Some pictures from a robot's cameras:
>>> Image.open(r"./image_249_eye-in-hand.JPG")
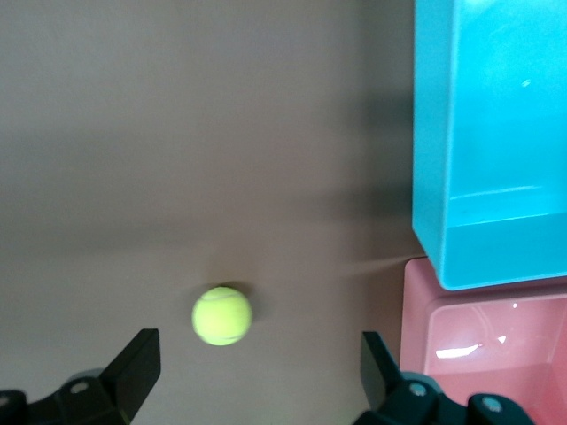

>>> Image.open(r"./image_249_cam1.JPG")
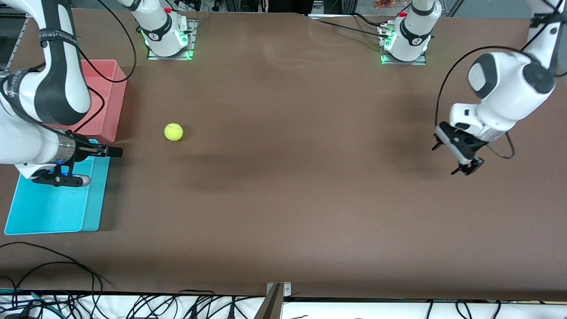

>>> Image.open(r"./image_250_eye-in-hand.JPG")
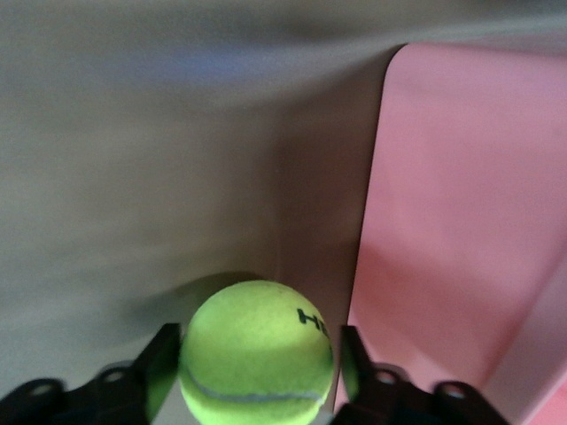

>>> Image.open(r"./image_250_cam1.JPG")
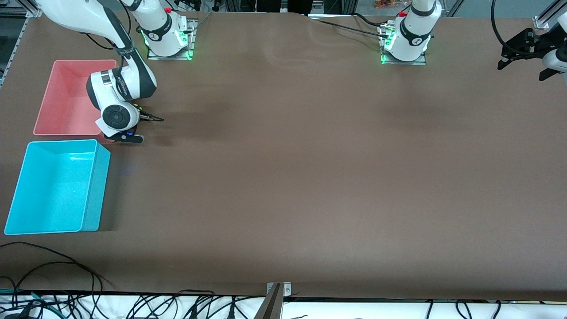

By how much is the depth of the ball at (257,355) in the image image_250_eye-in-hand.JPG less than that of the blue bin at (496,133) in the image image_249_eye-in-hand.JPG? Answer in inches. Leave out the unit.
9.4
